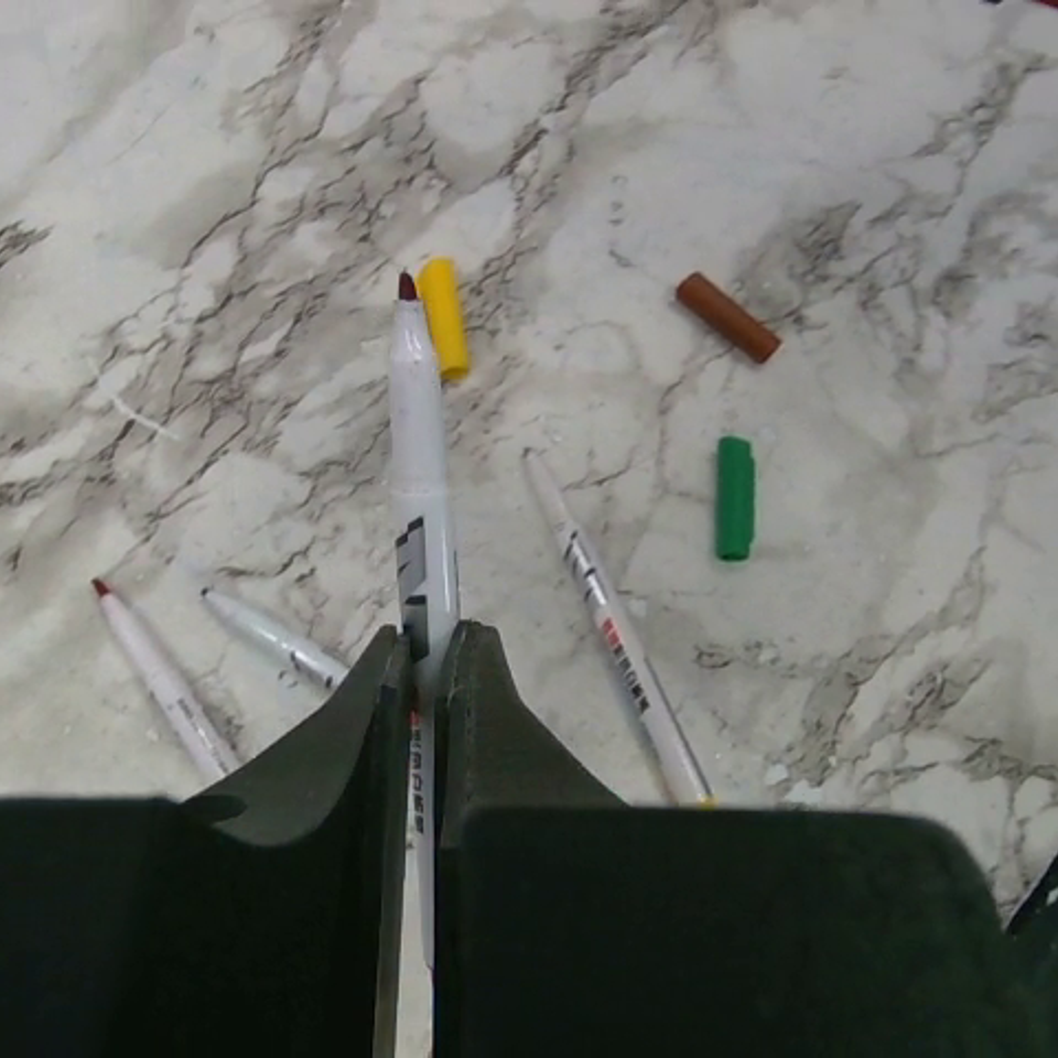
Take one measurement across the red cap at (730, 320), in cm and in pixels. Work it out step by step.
True span ≈ 4.1 cm
Edge pixels: (682, 282), (772, 353)
Span in the image = √((772 - 682)² + (353 - 282)²) = 115 px
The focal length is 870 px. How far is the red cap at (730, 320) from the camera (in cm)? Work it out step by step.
Distance from the camera = focal length × true span / span in the image = 870 × 4.1 / 115 = 31.0 cm
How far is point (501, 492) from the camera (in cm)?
28.5
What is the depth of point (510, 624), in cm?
27.2
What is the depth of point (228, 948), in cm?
3.9
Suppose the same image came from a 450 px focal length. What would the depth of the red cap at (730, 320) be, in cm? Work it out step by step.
Distance from the camera = focal length × true span / span in the image = 450 × 4.1 / 115 = 16.0 cm
